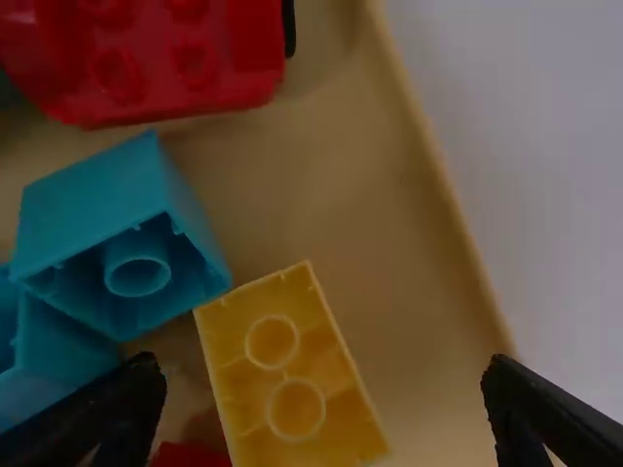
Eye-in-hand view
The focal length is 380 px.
Say the depth of the point at (384, 17). [centimetres] Digits only.
11
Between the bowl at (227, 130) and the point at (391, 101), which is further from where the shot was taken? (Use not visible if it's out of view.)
not visible
Find a teal block. Give the pixel, then the depth in centimetres. (Use not visible if it's out of view.)
(98, 204), 8 cm
The point at (201, 88): less than 20 cm from camera?
Yes.
